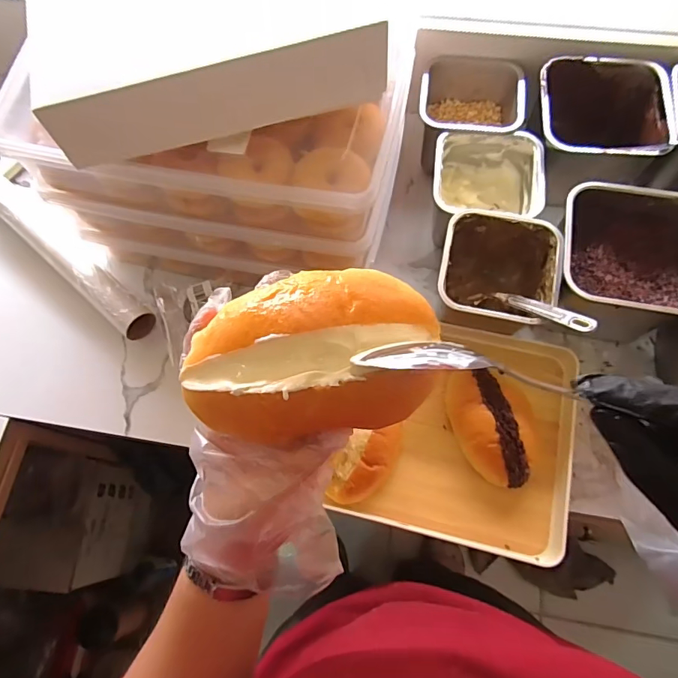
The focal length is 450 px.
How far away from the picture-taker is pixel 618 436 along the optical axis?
0.583ft

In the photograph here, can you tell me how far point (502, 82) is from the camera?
1.937 ft

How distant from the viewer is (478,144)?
54.4cm

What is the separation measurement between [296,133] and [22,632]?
3.621 feet

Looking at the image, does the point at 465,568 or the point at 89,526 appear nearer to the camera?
the point at 89,526

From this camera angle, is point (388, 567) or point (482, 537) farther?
point (388, 567)

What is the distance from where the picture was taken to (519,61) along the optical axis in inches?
22.36

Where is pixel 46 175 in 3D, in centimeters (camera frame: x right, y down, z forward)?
(-29.3, -16.3, 44.7)

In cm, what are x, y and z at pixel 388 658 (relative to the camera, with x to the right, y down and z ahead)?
(2.8, 18.3, 24.9)

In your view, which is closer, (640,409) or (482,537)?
(640,409)

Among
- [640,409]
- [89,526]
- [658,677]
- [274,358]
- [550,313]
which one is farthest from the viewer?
[658,677]

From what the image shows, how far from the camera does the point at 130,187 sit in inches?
16.68

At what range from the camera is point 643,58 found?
1.806 ft

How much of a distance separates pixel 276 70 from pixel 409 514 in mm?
420

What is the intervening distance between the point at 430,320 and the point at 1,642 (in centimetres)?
114.2

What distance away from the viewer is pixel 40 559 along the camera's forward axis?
0.833m

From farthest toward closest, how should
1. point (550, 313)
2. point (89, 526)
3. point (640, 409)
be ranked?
point (89, 526) > point (550, 313) > point (640, 409)

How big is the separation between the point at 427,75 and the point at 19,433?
658mm

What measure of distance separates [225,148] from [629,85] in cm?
48.6

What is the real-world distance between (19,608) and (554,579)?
124.9cm

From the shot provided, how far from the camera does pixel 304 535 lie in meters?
0.240

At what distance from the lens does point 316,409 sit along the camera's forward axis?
20.2 cm

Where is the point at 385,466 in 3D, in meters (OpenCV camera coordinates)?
(0.048, 0.134, 0.461)
